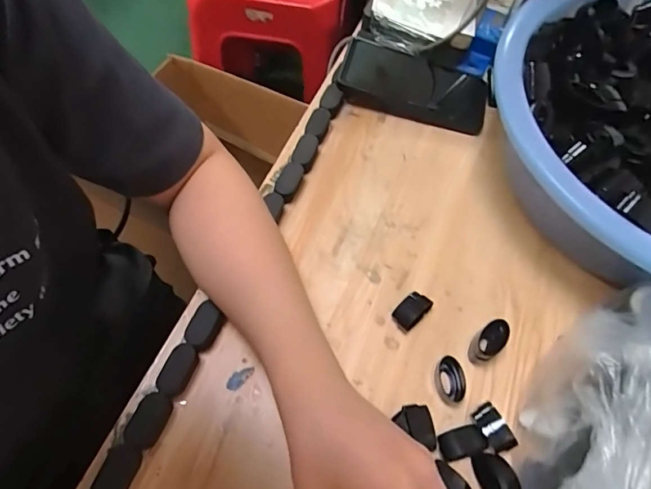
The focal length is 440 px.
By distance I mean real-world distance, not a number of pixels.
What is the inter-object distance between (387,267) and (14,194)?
0.907ft

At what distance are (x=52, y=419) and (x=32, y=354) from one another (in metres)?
0.059

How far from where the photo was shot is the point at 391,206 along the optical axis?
16.61 inches

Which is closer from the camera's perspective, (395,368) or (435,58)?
(395,368)

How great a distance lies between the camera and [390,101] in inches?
18.60

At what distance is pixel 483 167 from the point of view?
0.458 metres

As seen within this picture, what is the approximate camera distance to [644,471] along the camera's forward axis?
0.233 metres

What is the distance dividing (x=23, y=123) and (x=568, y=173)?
34.0cm

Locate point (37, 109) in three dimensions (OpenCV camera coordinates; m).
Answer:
(-0.151, -0.071, 0.229)

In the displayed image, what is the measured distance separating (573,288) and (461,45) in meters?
0.299

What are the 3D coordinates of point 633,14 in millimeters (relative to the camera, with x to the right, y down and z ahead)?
(320, -239, 455)

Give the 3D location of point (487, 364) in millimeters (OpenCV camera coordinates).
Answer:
(131, 97, 353)

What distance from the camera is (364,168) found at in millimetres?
444

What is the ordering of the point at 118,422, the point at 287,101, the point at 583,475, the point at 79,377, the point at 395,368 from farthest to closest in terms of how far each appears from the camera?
the point at 287,101 → the point at 79,377 → the point at 395,368 → the point at 118,422 → the point at 583,475

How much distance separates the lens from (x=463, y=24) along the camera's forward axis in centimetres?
49.5

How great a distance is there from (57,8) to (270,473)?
1.023 feet

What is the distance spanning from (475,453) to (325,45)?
34.03 inches

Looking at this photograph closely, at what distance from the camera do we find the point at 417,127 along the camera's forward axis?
47.6 cm

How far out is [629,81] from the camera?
420mm

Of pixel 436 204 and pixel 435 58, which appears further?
pixel 435 58

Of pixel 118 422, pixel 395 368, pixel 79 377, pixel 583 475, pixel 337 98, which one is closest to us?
pixel 583 475

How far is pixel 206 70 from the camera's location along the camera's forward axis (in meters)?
0.913
